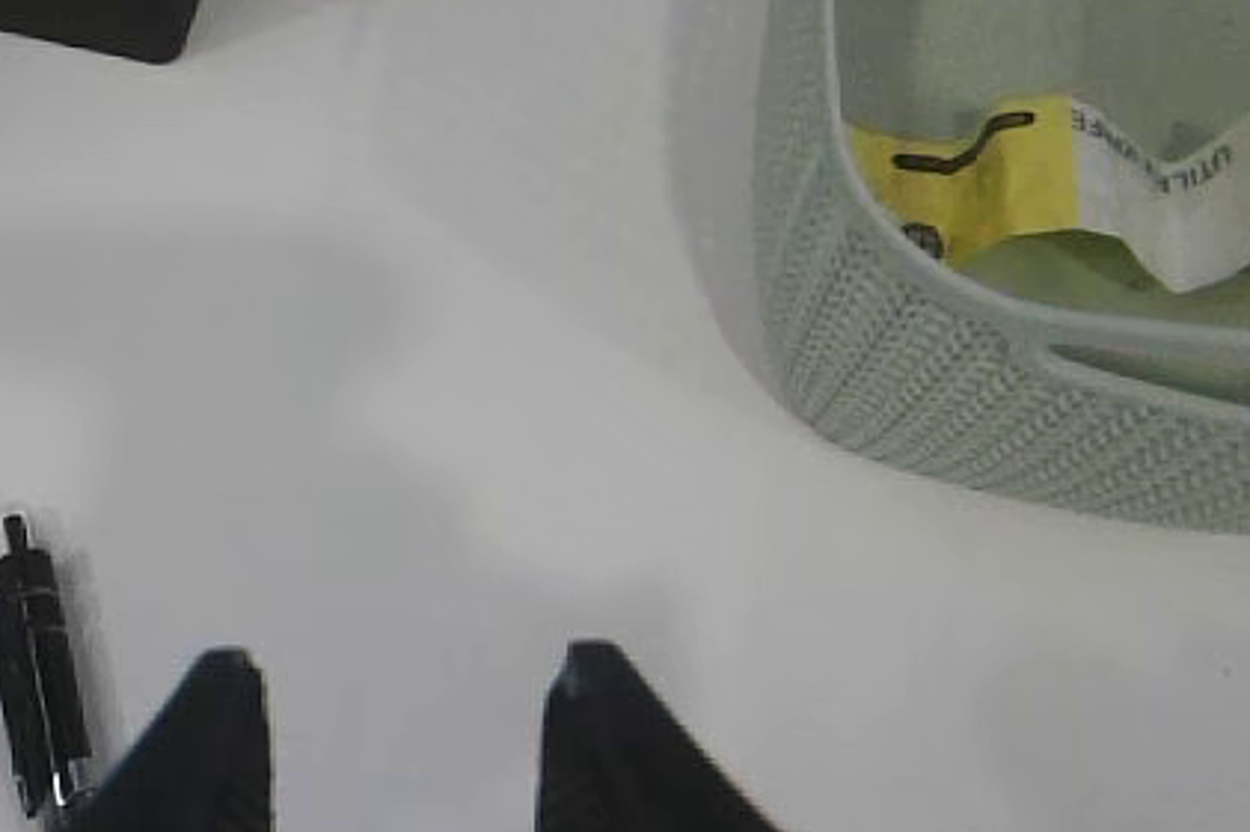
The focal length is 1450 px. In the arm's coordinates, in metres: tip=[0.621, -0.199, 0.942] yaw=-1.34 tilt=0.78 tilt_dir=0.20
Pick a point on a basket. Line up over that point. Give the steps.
Basket: at (1002, 399)
Spot straight below the gripper: (362, 816)
Error right in the picture ≈ 0.107 m
Error up in the picture ≈ 0.063 m
Picture right, in the arm's axes = (cos(yaw), sin(yaw)) = (cos(-1.34), sin(-1.34)) = (0.229, -0.973)
Picture up, in the arm's axes = (-sin(yaw), cos(yaw)) = (0.973, 0.229)
Move = error right × picture right + error up × picture up = 0.107 × (0.229, -0.973) + 0.063 × (0.973, 0.229) = (0.086, -0.090) m
New position = tip + move = (0.621, -0.199) + (0.086, -0.090) = (0.707, -0.289) m
Distance to move = √(0.086² + (-0.090)²) = 0.124 m
Lined up to begin with (within 0.02 m)? 0.124 ≥ 0.02, so no
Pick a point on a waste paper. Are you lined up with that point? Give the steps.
Waste paper: at (1076, 173)
Spot straight below the gripper: (362, 816)
Error right in the picture ≈ 0.150 m
Error up in the picture ≈ 0.127 m
Picture right, in the arm's axes = (cos(yaw), sin(yaw)) = (cos(-1.34), sin(-1.34)) = (0.229, -0.973)
Picture up, in the arm's axes = (-sin(yaw), cos(yaw)) = (0.973, 0.229)
Move = error right × picture right + error up × picture up = 0.150 × (0.229, -0.973) + 0.127 × (0.973, 0.229) = (0.158, -0.117) m
New position = tip + move = (0.621, -0.199) + (0.158, -0.117) = (0.779, -0.316) m
Distance to move = √(0.158² + (-0.117)²) = 0.197 m
Lined up (within 0.02 m)? 0.197 ≥ 0.02, so no
